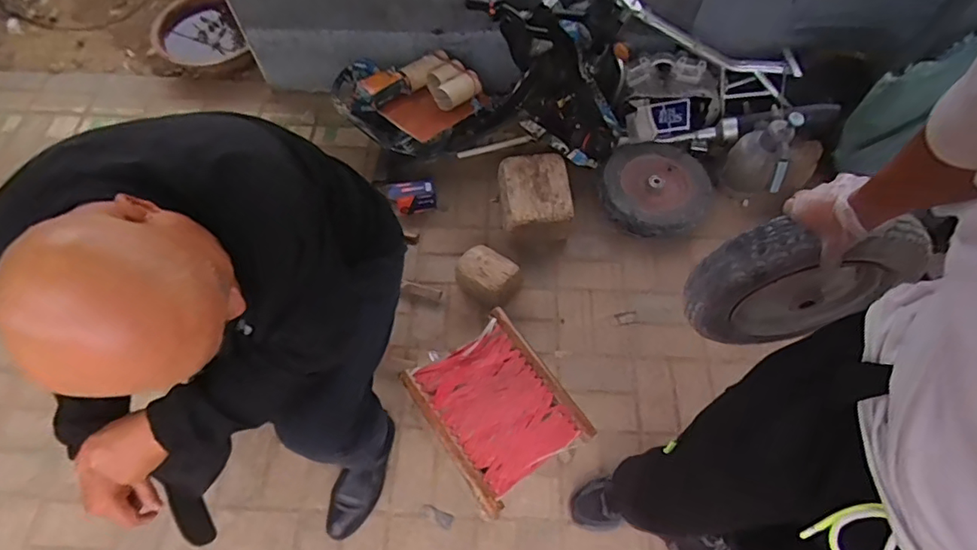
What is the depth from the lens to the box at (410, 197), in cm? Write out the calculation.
Opposite edges: (383, 192), (435, 186)
Real size across the line of sight ≈ 15.0 cm
Apparent size = √((435 − 383)² + (192 − 186)²) = 52 px
Focal length ≈ 530 px
Distance = focal length × real size ÷ apparent size = 530 × 15.0 ÷ 52 = 152.9 cm
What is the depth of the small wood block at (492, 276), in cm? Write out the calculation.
Opposite edges: (459, 257), (514, 294)
Real size across the line of sight ≈ 17.2 cm
Apparent size = √((514 − 459)² + (294 − 257)²) = 66 px
Distance = focal length × real size ÷ apparent size = 530 × 17.2 ÷ 66 = 138.1 cm
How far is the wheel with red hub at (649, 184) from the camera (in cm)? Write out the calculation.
Opposite edges: (598, 187), (713, 187)
Real size across the line of sight ≈ 33.6 cm
Apparent size = 713 − 598 = 115 px
Distance = focal length × real size ÷ apparent size = 530 × 33.6 ÷ 115 = 154.9 cm
